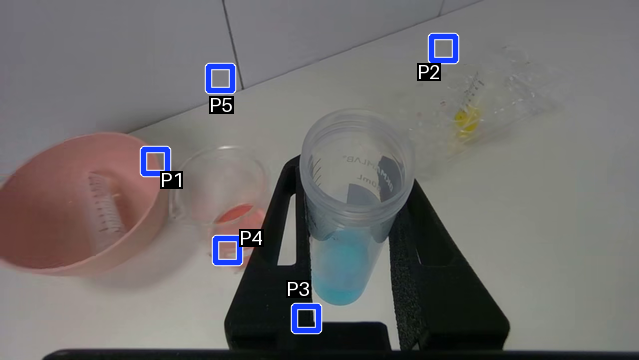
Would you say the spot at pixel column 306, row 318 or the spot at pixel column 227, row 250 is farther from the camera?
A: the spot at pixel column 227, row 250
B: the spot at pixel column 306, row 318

A: the spot at pixel column 227, row 250

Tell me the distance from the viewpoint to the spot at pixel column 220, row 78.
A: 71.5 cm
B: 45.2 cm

B: 45.2 cm

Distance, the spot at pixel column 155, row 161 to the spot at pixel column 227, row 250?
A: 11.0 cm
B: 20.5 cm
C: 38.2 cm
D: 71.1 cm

A: 11.0 cm

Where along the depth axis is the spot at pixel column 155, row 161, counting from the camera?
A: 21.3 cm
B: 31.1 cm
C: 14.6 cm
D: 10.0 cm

B: 31.1 cm

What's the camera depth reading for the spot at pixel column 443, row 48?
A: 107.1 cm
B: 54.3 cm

B: 54.3 cm

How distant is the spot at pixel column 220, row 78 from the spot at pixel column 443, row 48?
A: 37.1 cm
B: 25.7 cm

A: 37.1 cm

